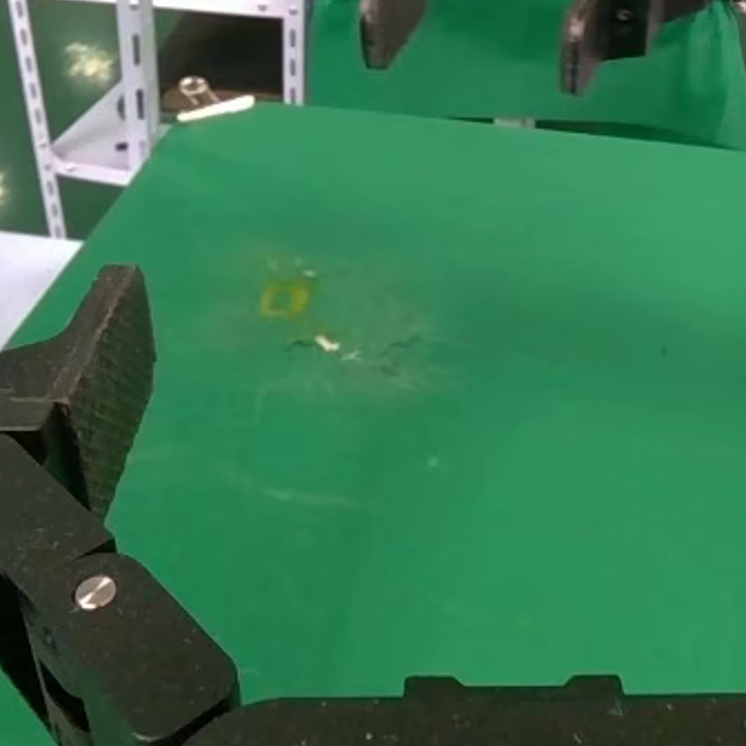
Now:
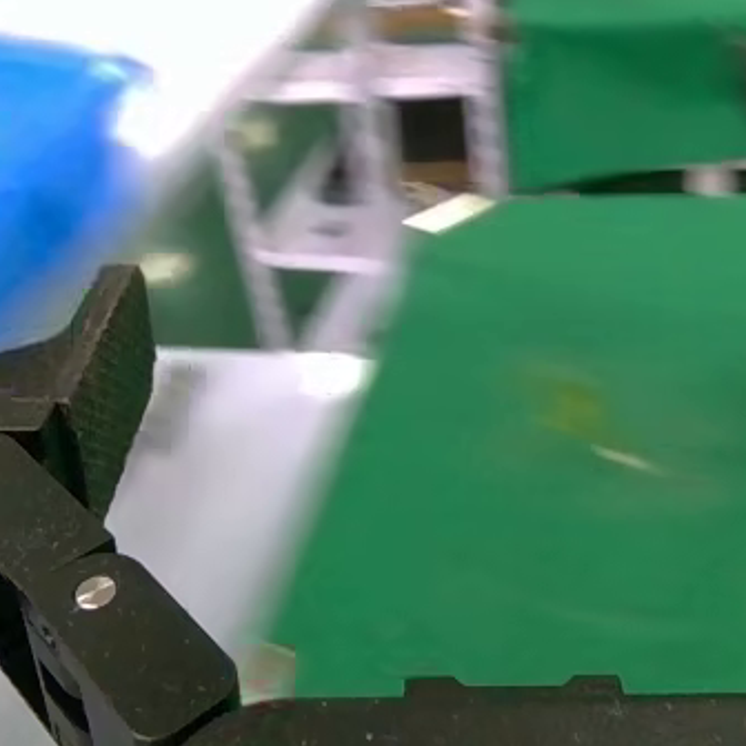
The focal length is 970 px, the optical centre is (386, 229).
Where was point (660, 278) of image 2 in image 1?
[407, 187]
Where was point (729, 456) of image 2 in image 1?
[431, 349]
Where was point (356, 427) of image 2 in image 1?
[64, 292]
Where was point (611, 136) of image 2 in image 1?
[413, 78]
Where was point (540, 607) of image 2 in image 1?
[211, 471]
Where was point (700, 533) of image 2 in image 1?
[386, 416]
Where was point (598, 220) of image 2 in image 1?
[360, 130]
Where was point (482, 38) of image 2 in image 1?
out of view
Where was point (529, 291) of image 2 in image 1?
[275, 186]
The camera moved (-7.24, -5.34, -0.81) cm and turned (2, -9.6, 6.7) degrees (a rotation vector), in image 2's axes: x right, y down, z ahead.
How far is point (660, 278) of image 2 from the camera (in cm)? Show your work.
In image 1: (407, 187)
Lens distortion: small
Without the rotation = (407, 187) rotated by (-2, 9.6, -6.7) degrees = (568, 209)
Shift in x = 568 − 660 = -92 px
Pixels from centre = 568 − 386 = 182 px
Depth = (focal length × move right − pixels from centre × move ahead) / shift = (970 × (-7.24) − 182 × (-0.81)) / (-92) = (-7022.8 − (-147.42)) / (-92) = -6875.38 / (-92) = 74.7 cm
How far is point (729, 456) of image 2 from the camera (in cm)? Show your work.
In image 1: (431, 349)
Lens distortion: small
Without the rotation = (431, 349) rotated by (-2, 9.6, -6.7) degrees = (613, 371)
Shift in x = 613 − 729 = -116 px
Pixels from centre = 613 − 386 = 227 px
Depth = (focal length × move right − pixels from centre × move ahead) / shift = (970 × (-7.24) − 227 × (-0.81)) / (-116) = (-7022.8 − (-183.87)) / (-116) = -6838.93 / (-116) = 59.0 cm
